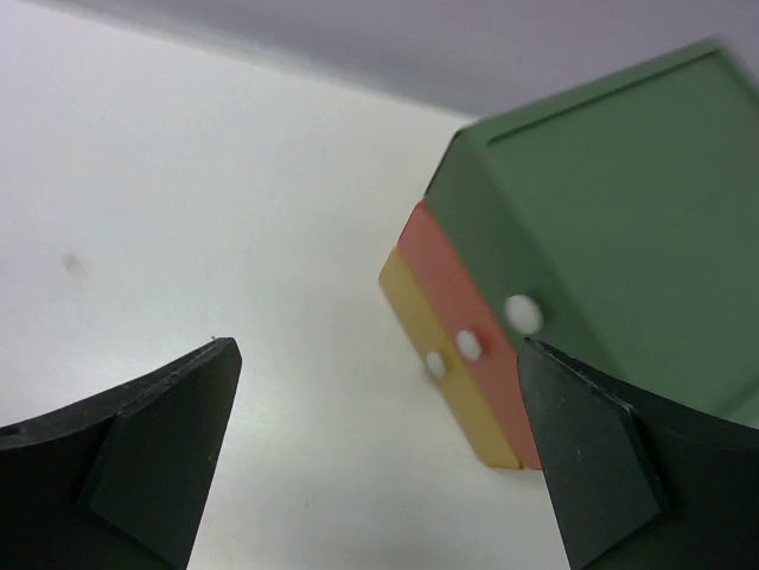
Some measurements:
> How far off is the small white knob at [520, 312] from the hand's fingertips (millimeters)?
122 millimeters
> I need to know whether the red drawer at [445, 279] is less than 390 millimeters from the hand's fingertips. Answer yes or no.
yes
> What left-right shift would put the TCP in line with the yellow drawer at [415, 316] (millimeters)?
right 32 millimeters
